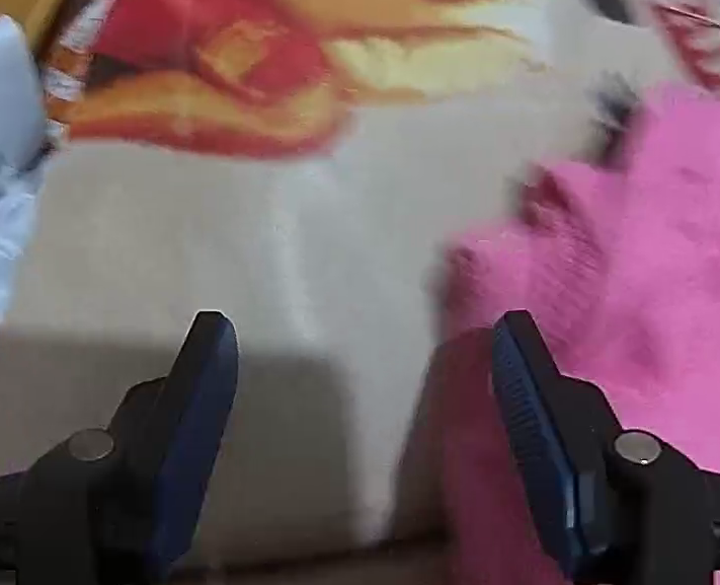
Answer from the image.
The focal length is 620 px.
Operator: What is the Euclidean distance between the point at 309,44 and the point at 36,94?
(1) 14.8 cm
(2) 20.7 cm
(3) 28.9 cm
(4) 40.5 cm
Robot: (1) 14.8 cm
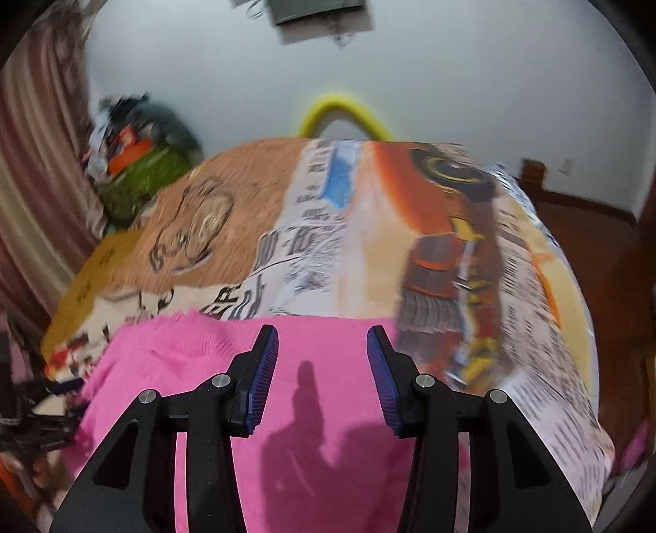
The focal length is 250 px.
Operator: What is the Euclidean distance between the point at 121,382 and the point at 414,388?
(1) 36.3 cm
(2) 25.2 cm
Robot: (2) 25.2 cm
